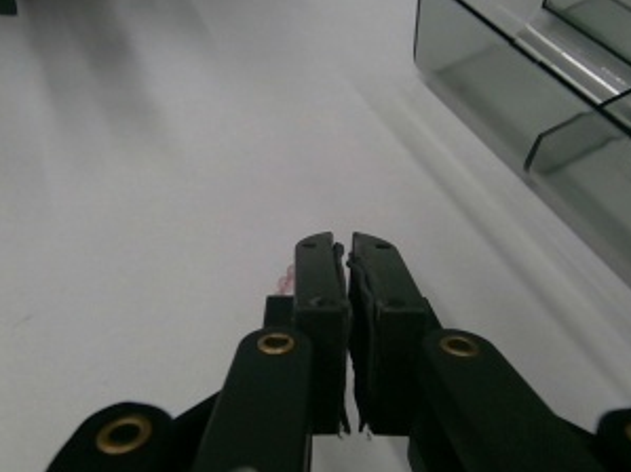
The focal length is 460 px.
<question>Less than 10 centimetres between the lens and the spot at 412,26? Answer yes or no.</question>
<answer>No</answer>
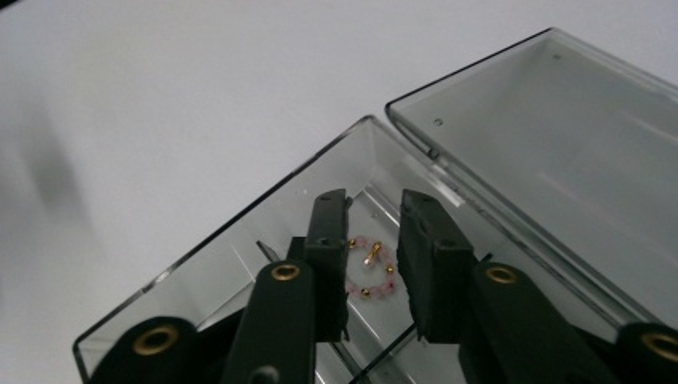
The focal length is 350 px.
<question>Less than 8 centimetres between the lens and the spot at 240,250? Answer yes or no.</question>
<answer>No</answer>
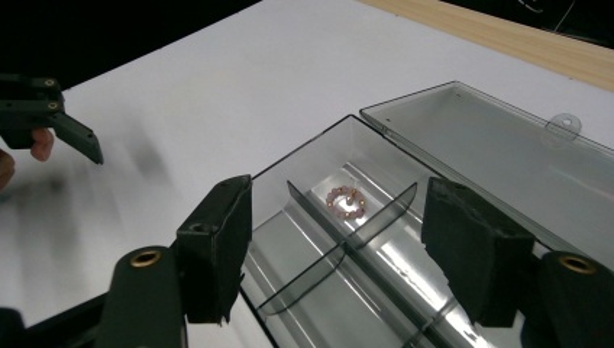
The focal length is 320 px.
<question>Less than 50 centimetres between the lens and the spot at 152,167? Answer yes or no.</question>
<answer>Yes</answer>
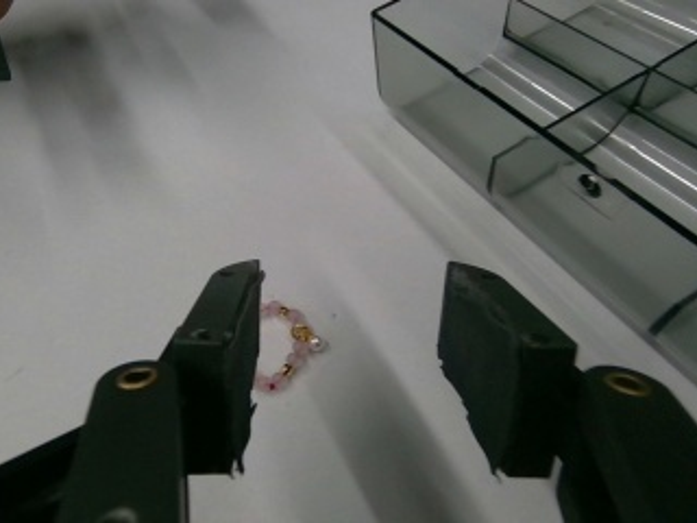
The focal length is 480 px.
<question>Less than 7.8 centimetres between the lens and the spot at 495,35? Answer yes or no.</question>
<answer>No</answer>
